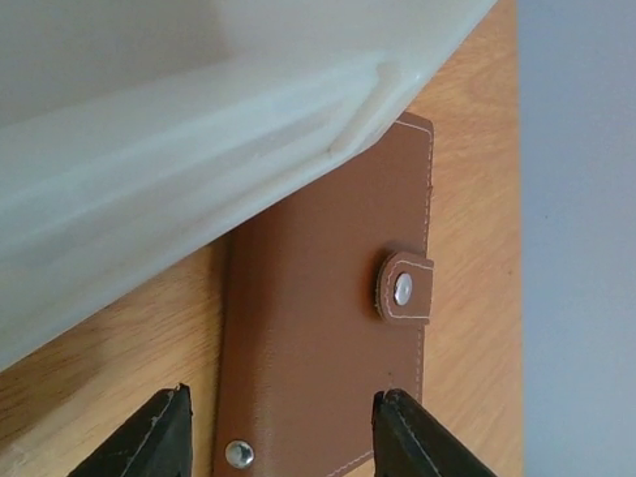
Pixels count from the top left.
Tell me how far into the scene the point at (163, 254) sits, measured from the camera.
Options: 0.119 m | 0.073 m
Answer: 0.073 m
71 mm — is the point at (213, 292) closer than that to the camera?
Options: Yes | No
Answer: No
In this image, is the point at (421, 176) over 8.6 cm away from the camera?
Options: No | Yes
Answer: Yes
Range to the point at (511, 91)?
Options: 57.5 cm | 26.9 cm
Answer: 26.9 cm
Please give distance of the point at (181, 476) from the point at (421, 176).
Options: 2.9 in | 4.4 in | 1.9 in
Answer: 4.4 in
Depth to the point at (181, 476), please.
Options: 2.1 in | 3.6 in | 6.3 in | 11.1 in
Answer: 3.6 in
